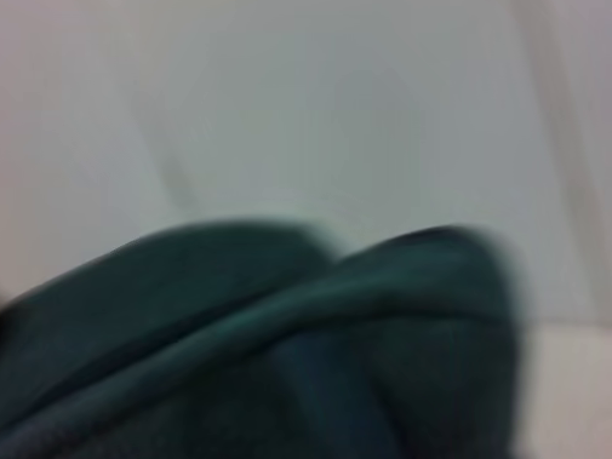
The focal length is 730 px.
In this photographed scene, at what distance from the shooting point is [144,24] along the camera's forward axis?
1.731 ft

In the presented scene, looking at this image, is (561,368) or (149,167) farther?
(149,167)

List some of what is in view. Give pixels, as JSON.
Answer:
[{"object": "blue bag", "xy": [223, 392]}]

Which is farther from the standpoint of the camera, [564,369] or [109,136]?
[109,136]

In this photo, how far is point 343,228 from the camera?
0.51 meters

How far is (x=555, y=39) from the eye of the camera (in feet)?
1.12

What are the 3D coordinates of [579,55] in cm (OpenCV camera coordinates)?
(12.3, -7.9, 33.6)

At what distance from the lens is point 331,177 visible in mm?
486

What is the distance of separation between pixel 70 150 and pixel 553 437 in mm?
511

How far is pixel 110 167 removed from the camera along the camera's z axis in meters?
0.66

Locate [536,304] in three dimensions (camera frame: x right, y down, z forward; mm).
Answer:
(136, 45, 436)

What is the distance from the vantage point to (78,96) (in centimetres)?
63.5

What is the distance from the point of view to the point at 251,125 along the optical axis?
51.0 centimetres

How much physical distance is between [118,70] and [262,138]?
0.486 feet

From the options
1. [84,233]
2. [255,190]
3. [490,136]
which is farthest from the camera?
[84,233]

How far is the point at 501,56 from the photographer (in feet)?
1.19

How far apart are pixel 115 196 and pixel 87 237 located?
10.3 centimetres

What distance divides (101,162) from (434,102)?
0.37 m
